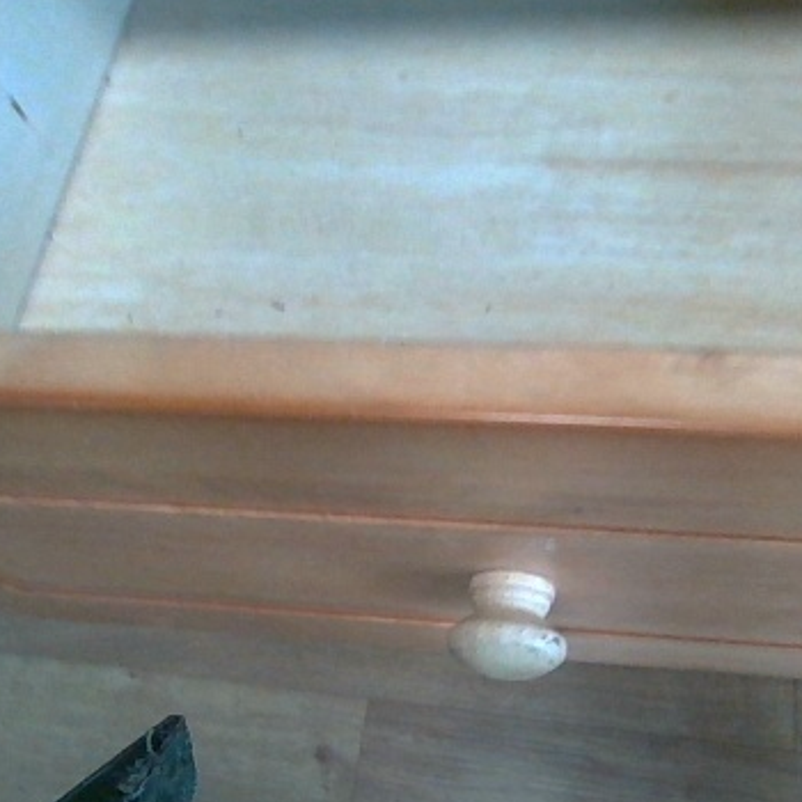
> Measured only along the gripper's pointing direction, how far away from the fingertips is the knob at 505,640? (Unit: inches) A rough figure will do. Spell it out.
three inches
